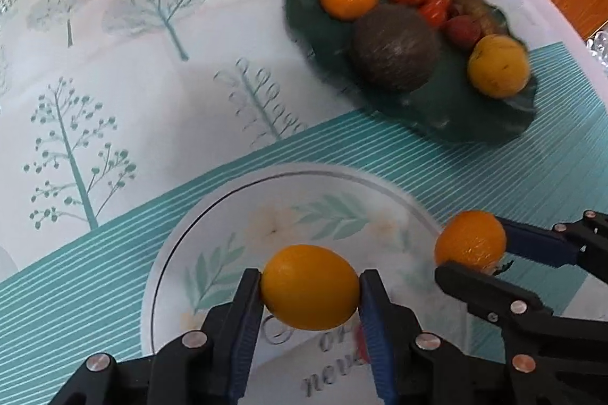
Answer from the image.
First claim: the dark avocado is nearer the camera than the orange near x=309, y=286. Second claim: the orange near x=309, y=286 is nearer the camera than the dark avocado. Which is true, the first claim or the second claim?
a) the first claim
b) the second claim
b) the second claim
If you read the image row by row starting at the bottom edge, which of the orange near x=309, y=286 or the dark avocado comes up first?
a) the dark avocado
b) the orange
b) the orange
